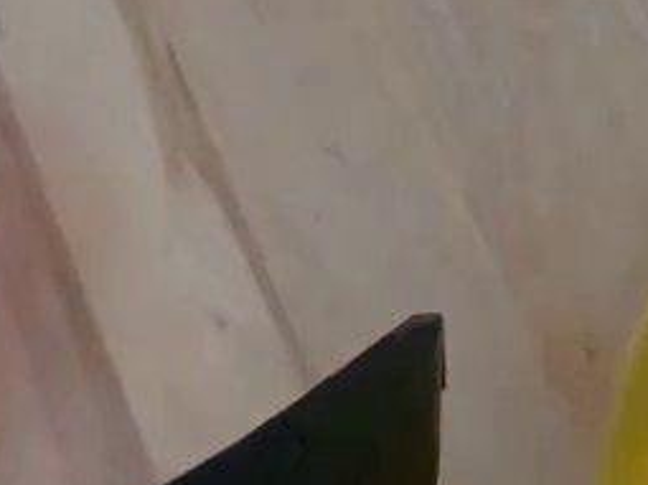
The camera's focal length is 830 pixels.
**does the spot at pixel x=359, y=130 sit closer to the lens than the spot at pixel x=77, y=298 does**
yes

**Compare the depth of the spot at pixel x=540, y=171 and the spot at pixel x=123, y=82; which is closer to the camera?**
spot at pixel x=540, y=171

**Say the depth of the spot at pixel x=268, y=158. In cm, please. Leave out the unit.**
17.6

